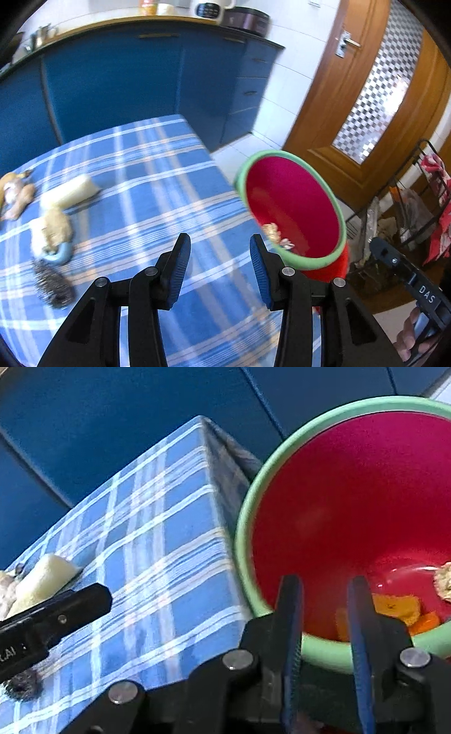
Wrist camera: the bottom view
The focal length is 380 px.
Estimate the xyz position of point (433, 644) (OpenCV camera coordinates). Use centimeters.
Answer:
(10.9, 5.6, 18.0)

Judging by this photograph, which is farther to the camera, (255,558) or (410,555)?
(410,555)

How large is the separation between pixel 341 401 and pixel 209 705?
0.966 meters

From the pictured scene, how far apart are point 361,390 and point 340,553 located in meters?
0.666

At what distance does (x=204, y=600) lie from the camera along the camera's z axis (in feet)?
0.919

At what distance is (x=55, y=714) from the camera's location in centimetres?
30.9

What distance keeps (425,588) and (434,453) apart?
20.2 centimetres

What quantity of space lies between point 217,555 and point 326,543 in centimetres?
16.7

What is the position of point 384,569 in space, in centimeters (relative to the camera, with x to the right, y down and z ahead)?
(21.1, 3.0, 47.7)

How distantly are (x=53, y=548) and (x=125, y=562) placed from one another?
8.24 inches

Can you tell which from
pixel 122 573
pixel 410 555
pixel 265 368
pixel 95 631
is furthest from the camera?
pixel 265 368

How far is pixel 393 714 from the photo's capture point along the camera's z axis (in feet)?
0.220

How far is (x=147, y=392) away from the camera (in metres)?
0.692

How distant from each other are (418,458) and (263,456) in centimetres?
56.8

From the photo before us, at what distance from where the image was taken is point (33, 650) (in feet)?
0.507

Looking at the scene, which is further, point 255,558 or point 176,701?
point 255,558

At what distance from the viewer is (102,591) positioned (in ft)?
0.710

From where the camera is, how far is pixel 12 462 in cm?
64.6

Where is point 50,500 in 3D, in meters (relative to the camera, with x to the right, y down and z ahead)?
(-0.366, -0.084, 0.717)

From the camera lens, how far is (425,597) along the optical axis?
0.434 meters

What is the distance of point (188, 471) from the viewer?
41.1cm

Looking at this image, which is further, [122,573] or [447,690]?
[122,573]

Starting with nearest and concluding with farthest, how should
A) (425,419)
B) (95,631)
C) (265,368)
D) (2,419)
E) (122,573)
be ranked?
1. (425,419)
2. (95,631)
3. (122,573)
4. (2,419)
5. (265,368)
